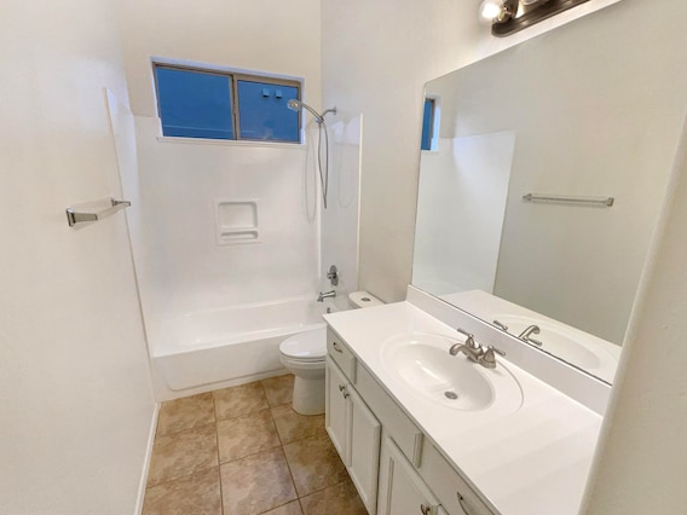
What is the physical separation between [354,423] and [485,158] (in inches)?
45.7

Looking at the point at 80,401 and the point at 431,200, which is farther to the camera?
the point at 431,200

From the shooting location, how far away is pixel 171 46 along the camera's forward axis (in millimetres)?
2087

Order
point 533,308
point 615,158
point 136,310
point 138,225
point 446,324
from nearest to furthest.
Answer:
point 615,158
point 533,308
point 446,324
point 136,310
point 138,225

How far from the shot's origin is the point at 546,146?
0.99 metres

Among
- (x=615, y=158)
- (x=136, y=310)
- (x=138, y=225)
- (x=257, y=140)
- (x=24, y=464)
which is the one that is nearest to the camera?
(x=24, y=464)

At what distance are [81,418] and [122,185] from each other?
126cm

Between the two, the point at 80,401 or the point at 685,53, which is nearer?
the point at 685,53

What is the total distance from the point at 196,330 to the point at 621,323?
8.62 ft

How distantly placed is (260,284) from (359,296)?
1.14m

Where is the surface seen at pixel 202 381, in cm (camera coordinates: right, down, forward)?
(-98, 86, 212)

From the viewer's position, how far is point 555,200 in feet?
3.21

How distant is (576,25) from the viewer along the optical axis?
0.89 meters

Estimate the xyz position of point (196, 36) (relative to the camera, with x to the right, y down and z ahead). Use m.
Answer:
(-1.01, -1.50, 2.14)

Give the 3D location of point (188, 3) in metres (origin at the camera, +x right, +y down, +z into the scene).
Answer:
(-1.03, -1.68, 2.07)

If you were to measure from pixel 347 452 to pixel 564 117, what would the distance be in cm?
146

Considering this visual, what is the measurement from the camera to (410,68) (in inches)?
58.4

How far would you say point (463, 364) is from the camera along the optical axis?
113cm

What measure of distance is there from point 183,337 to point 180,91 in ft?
15.9

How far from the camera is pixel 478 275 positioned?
4.19 feet

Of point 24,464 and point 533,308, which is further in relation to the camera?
point 533,308

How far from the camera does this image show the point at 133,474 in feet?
4.33

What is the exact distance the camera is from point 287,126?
285 centimetres
